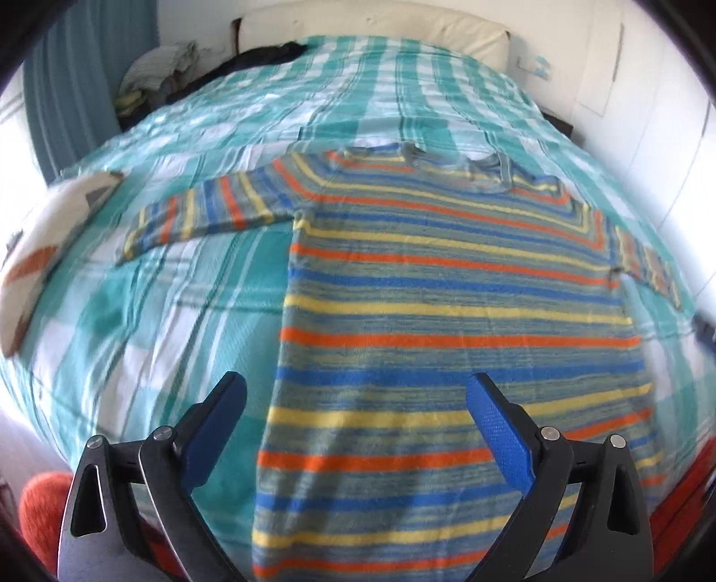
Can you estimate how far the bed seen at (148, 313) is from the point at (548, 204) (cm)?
Approx. 49.5 cm

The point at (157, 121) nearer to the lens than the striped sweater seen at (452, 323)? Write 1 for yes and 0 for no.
0

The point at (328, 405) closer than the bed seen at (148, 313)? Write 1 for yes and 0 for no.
1

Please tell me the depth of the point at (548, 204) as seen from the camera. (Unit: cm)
Approx. 30.7 cm

